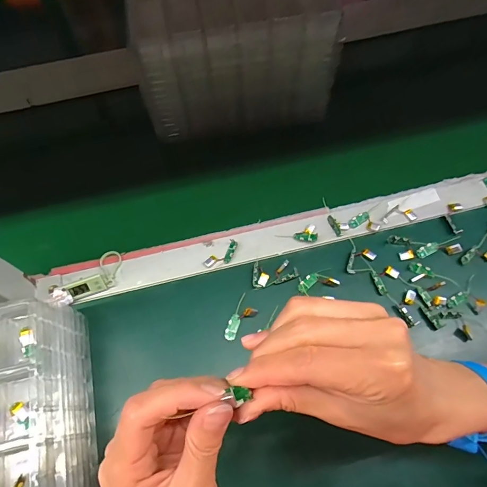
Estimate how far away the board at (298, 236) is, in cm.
45.5
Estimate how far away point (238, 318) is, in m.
0.41
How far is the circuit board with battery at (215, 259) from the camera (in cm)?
44.8
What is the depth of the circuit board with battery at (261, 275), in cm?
43.3
